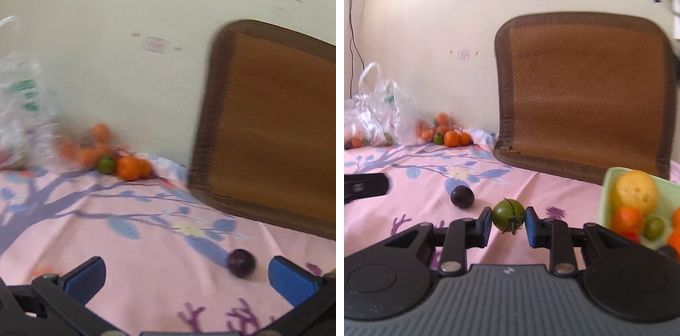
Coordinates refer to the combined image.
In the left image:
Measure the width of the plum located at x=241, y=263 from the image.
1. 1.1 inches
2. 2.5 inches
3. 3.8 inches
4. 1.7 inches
1. 1.1 inches
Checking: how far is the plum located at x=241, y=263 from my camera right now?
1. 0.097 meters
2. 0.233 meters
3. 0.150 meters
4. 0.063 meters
2. 0.233 meters
